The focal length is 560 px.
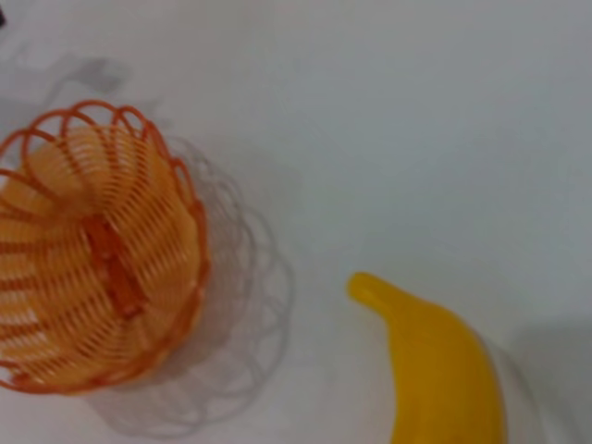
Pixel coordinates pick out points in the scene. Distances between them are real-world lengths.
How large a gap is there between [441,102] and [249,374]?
0.563ft

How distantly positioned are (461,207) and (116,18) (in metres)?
0.331

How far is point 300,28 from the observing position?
0.371 metres

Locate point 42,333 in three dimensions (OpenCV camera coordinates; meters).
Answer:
(-0.128, 0.054, 0.278)

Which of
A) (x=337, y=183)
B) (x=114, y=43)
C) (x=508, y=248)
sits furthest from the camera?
(x=114, y=43)

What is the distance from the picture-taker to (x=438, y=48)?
32.2 centimetres

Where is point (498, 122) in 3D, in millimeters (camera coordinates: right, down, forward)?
(98, -50, 281)

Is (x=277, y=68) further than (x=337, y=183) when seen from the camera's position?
Yes

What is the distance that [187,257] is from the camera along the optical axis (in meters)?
0.288

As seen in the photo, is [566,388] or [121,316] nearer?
[566,388]

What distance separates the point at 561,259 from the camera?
0.235m

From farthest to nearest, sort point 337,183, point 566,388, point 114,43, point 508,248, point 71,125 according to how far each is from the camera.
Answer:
point 114,43 → point 71,125 → point 337,183 → point 508,248 → point 566,388

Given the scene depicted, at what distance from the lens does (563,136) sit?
0.265 meters

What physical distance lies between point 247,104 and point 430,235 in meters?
0.150

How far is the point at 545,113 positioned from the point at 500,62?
0.142 ft

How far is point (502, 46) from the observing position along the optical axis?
1.007ft

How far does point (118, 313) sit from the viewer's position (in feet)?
0.945

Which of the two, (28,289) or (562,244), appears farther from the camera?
(28,289)

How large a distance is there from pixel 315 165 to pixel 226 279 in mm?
79

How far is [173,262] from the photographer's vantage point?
292 mm

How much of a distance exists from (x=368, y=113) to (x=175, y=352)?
0.163 m

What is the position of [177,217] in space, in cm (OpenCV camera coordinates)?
(-6.6, -0.3, 29.8)

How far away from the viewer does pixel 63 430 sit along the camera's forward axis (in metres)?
0.267
